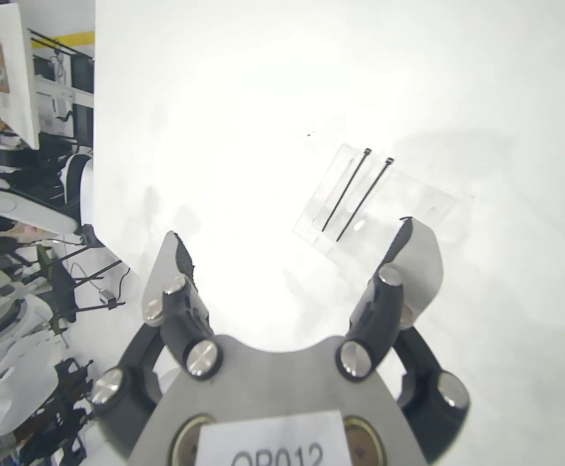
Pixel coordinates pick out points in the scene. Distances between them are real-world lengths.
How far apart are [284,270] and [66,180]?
1990mm

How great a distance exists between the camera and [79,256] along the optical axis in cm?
251.3

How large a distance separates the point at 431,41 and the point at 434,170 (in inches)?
3.92

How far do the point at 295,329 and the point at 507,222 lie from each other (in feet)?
0.770

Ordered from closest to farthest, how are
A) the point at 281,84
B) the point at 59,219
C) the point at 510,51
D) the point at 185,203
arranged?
the point at 510,51 < the point at 281,84 < the point at 185,203 < the point at 59,219

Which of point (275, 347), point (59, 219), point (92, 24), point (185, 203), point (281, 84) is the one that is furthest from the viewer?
point (92, 24)

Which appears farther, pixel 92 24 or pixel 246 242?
pixel 92 24

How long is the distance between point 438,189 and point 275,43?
0.226m

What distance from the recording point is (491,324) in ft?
0.533

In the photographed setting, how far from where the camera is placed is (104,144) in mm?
441

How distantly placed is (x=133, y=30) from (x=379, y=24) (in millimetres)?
421

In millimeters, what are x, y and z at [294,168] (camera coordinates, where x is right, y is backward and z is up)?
(11, -229, 62)

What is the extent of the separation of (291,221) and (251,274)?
102 millimetres

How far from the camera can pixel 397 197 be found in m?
0.183

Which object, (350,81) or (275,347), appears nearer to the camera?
(350,81)

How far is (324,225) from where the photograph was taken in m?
0.218

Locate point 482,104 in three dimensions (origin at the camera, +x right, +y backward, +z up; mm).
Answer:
(146, -147, 87)

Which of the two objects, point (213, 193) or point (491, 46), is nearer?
point (491, 46)

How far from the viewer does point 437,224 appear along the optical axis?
6.77 inches

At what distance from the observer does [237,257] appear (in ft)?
0.953

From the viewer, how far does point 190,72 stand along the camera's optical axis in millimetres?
286

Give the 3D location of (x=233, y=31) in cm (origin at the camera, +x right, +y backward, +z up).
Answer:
(-6.4, -24.2, 23.4)

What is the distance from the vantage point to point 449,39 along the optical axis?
150 mm
